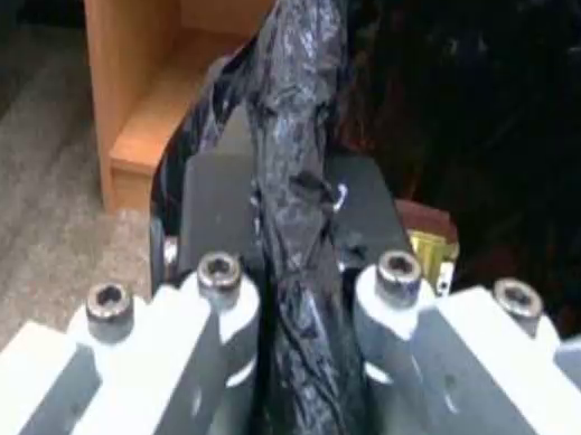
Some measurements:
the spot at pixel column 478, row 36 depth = 20.0 centimeters
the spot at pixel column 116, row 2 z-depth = 60.0 centimeters
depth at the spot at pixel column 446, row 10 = 19.1 centimeters
